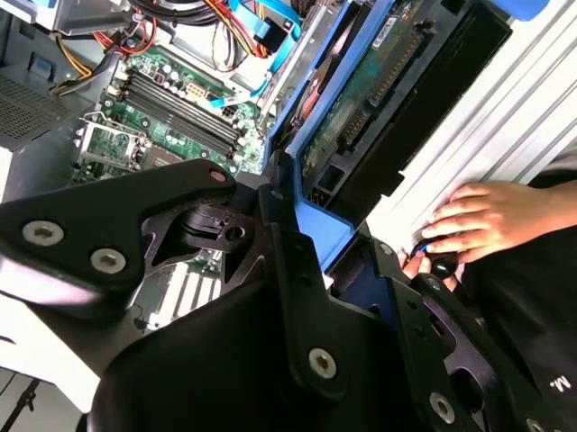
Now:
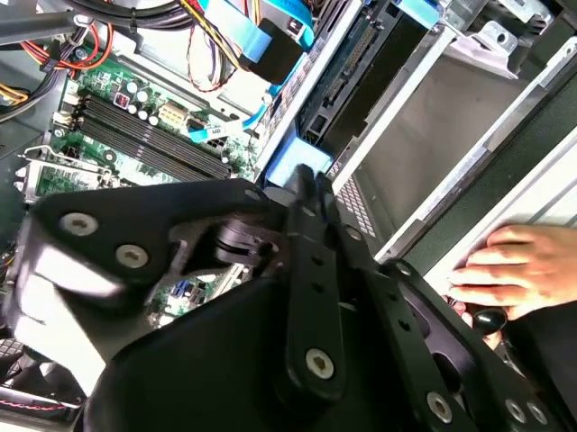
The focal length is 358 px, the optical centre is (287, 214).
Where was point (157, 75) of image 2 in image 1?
[185, 60]
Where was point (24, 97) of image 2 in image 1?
[89, 73]
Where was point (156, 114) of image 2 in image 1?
[184, 89]
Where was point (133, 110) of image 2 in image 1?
[167, 85]
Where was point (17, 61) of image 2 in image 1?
[81, 48]
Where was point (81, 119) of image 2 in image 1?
[127, 92]
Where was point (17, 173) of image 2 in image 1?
[77, 132]
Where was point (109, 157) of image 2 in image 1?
[145, 123]
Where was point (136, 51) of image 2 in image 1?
[171, 42]
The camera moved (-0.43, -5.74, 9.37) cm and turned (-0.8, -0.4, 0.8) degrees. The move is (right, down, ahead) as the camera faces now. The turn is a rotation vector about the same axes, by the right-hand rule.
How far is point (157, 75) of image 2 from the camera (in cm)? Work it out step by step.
Match in image 1: (185, 60)
Lens distortion: small
Without the rotation = (185, 60) rotated by (0.8, 0.4, -0.8) degrees = (185, 56)
Disparity in x = 185 − 157 = 28 px
Pixels from centre = 185 − 287 = -102 px
Depth = (focal length × move right − pixels from centre × move ahead) / disparity = (358 × (-0.43) − (-102) × 9.37) / 28 = (-153.94 − (-955.74)) / 28 = 801.8 / 28 = 28.6 cm
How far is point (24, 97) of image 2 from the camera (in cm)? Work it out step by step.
Match in image 1: (89, 73)
Lens distortion: small
Without the rotation = (89, 73) rotated by (0.8, 0.4, -0.8) degrees = (89, 71)
Disparity in x = 89 − 24 = 65 px
Pixels from centre = 89 − 287 = -198 px
Depth = (focal length × move right − pixels from centre × move ahead) / disparity = (358 × (-0.43) − (-198) × 9.37) / 65 = (-153.94 − (-1855.26)) / 65 = 1701.32 / 65 = 26.2 cm
